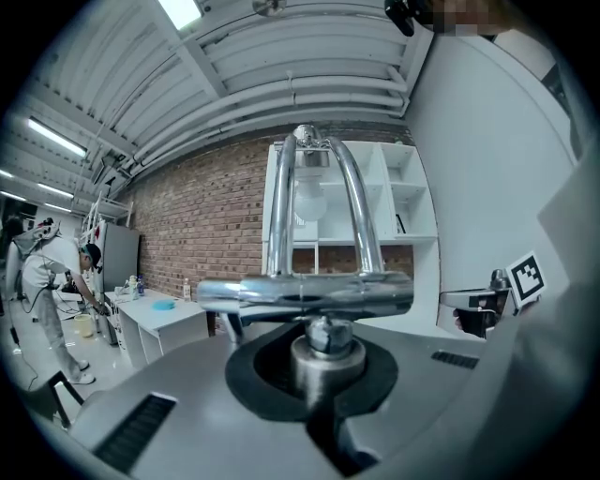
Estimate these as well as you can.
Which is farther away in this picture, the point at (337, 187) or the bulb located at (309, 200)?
The point at (337, 187).
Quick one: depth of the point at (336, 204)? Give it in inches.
37.7 in.
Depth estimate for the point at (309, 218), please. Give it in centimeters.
17.6 cm.
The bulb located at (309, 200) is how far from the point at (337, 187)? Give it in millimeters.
692 mm.
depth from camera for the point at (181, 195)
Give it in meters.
1.270 m.
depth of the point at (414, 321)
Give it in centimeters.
71.3 cm.
